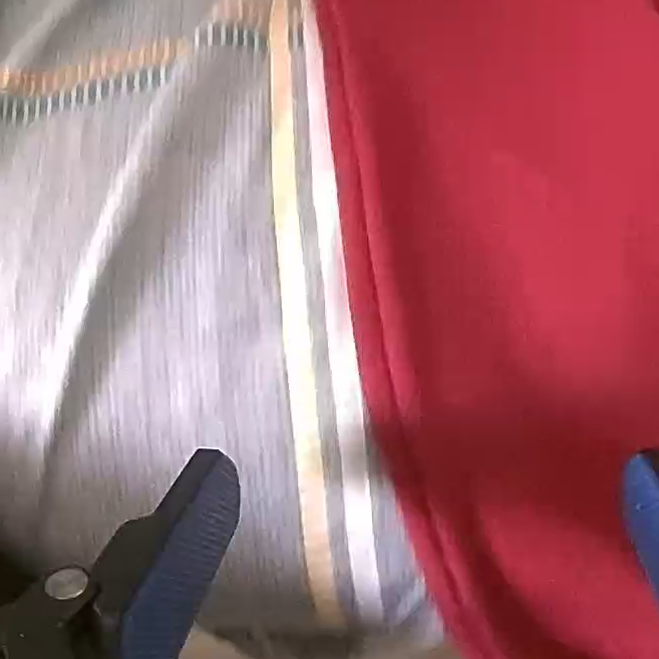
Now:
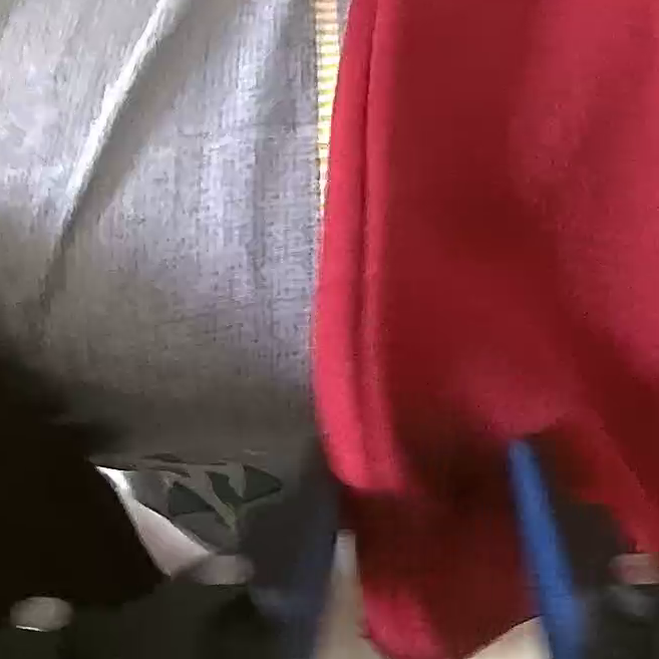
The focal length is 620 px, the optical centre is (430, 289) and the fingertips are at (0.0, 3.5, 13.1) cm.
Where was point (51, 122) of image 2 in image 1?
[18, 340]
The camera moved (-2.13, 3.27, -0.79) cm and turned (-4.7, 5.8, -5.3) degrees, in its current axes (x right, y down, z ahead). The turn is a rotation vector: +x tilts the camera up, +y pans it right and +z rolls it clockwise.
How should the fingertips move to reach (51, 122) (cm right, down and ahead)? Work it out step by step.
Same point in image 1: (18, 340)
Lens distortion: too large to triangulate
Depth by eye ≈ 12.2 cm
Right of the camera ≈ -8.9 cm
Down from the camera ≈ -3.9 cm
Offset = (right, down, depth) - fingertips = (-8.9, -3.9, 12.2) - (0.0, 3.5, 13.1) = (-8.9, -7.4, -0.9) cm
Is that point where the fingertips would close? no
